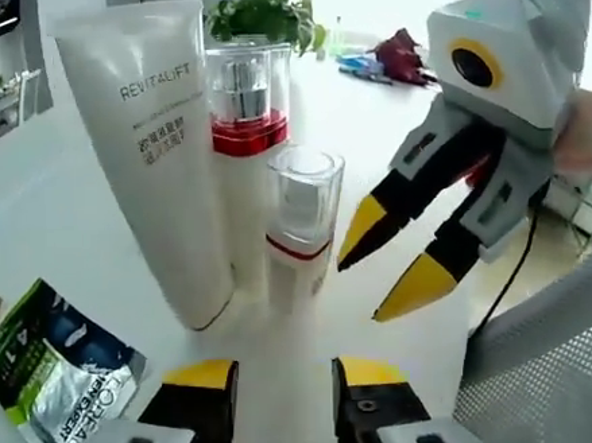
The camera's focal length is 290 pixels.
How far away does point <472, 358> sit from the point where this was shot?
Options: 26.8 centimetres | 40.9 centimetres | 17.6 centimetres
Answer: 17.6 centimetres
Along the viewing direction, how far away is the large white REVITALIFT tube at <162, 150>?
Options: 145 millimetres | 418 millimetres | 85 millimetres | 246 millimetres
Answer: 85 millimetres
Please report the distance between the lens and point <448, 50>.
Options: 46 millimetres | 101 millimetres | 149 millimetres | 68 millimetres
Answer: 101 millimetres
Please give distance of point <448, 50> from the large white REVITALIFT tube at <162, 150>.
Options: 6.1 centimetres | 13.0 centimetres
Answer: 13.0 centimetres
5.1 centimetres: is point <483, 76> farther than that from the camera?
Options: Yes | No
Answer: Yes
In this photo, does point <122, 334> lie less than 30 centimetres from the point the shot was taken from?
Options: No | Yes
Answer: Yes
